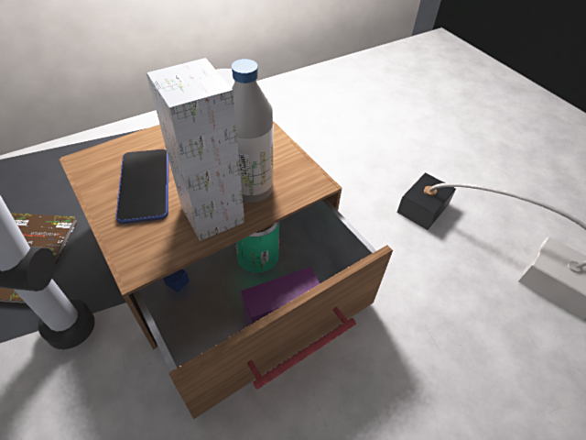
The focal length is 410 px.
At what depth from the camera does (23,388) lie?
1.922ft

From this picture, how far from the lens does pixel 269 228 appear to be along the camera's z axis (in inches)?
24.96

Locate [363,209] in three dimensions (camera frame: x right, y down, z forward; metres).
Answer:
(0.142, -0.021, 0.826)

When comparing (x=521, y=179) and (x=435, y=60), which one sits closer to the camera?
(x=521, y=179)

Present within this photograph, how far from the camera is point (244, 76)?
46.9cm

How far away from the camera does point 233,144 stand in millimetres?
469

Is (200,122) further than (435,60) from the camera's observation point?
No

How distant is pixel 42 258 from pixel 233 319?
0.282 metres

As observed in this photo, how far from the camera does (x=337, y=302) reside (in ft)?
1.896

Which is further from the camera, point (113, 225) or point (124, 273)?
point (113, 225)

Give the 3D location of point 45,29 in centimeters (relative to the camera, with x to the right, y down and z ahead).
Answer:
(-53.4, -41.0, 88.9)

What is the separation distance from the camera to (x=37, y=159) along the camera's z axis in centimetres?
88.6

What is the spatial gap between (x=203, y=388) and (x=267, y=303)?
14.8 cm

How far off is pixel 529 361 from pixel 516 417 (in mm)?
94

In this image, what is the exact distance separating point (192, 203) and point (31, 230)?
435 mm

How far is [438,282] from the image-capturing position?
72.2 cm

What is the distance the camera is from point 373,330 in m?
0.660
